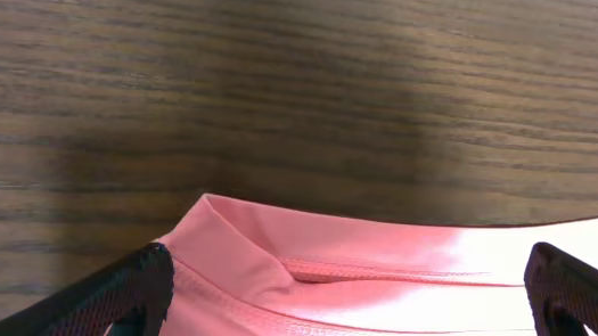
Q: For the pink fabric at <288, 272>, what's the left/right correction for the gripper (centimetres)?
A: Left 1.7 centimetres
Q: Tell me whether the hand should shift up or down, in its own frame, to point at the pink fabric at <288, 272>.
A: Down
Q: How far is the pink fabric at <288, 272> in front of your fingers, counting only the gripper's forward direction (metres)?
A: 0.020 metres
